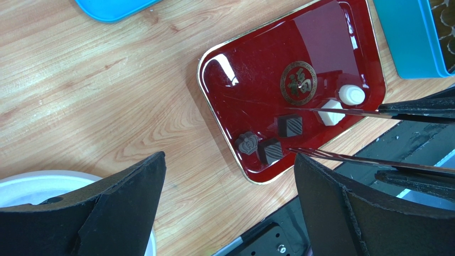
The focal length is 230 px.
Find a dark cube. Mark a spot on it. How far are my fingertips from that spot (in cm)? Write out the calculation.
Where the fingertips would meet: at (229, 159), depth ≈ 14.9 cm
Dark cube: at (269, 148), depth ≈ 27.4 cm
Ahead = object depth - fingertip depth = 27.4 - 14.9 = 12.5 cm
Right of the fingertips ≈ 4.6 cm
Down from the fingertips ≈ 0.2 cm
Straight-line distance = √(ahead² + right² + down²) = √(12.5² + 4.6² + 0.2²) = 13.3 cm
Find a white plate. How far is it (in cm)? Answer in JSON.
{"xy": [27, 187], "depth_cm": 20.0}
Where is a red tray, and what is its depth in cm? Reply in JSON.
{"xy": [318, 40], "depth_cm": 29.1}
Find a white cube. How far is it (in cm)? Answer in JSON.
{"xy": [331, 118], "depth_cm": 29.9}
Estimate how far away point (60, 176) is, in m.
0.20
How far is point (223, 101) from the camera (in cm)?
26.2
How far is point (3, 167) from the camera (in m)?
0.20
